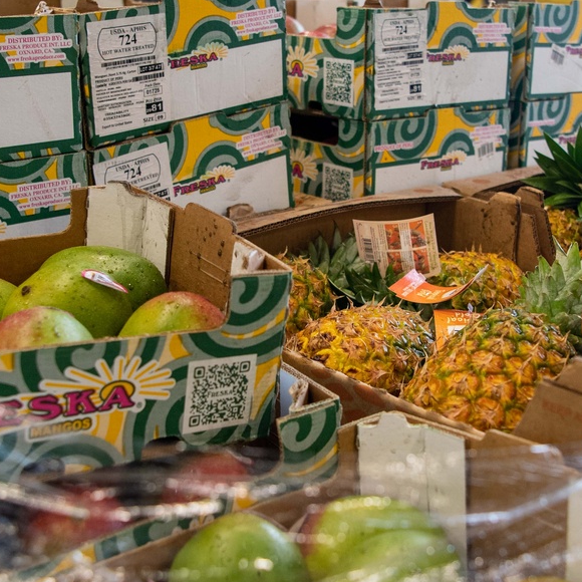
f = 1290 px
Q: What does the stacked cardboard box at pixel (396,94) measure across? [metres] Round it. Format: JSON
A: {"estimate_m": 0.3}
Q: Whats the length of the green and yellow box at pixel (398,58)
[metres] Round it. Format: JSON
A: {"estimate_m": 0.3}
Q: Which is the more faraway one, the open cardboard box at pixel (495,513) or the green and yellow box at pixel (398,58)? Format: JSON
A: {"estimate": "green and yellow box"}
